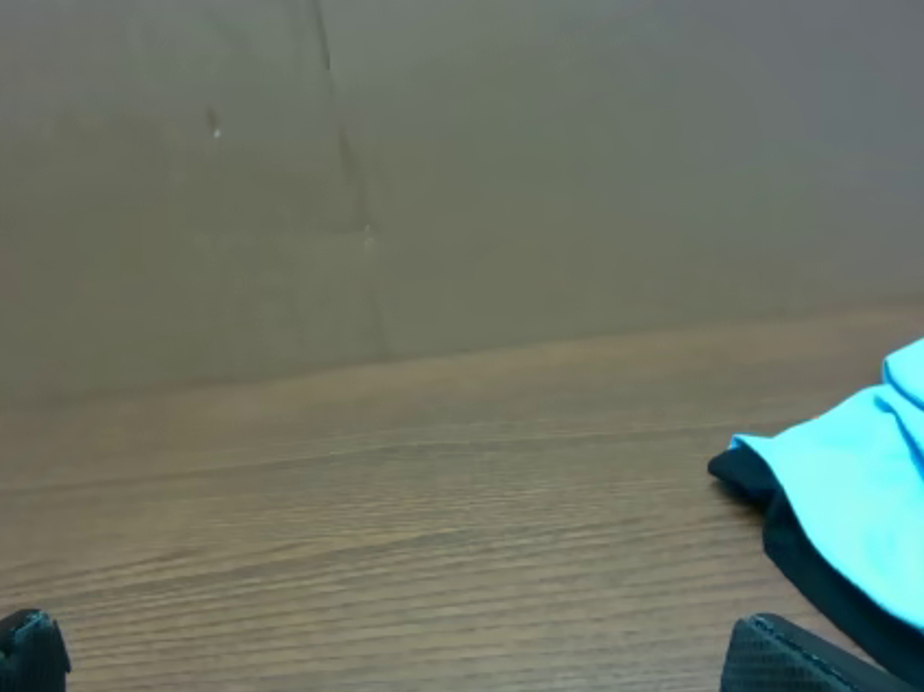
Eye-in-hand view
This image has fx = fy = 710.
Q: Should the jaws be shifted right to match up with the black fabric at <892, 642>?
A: yes
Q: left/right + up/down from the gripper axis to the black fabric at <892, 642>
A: Shift 8.0 in to the right and 5.6 in down.
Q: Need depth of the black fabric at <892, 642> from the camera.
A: It's 11.3 in away.
